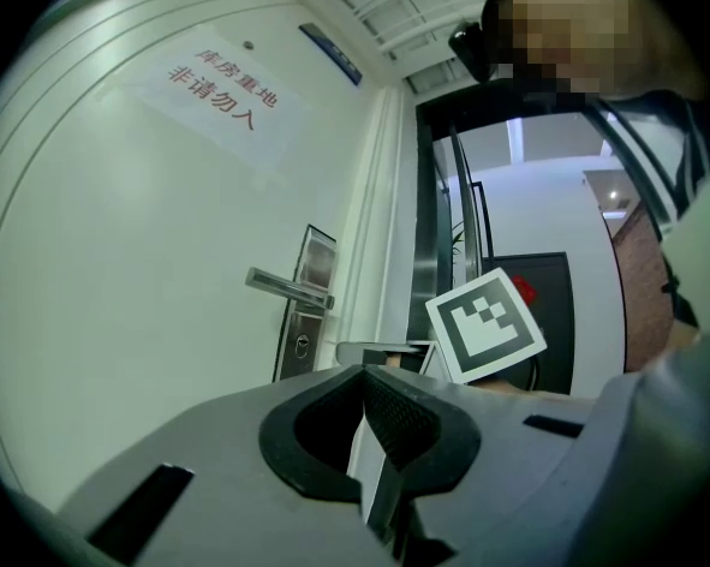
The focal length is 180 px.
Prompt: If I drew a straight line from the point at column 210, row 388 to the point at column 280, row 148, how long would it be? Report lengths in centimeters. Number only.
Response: 38.4

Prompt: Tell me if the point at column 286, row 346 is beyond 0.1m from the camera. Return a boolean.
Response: True

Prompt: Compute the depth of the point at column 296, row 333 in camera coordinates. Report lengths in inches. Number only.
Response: 10.8

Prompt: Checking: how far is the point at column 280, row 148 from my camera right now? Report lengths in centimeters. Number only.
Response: 25.8

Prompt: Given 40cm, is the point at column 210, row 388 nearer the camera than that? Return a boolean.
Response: True

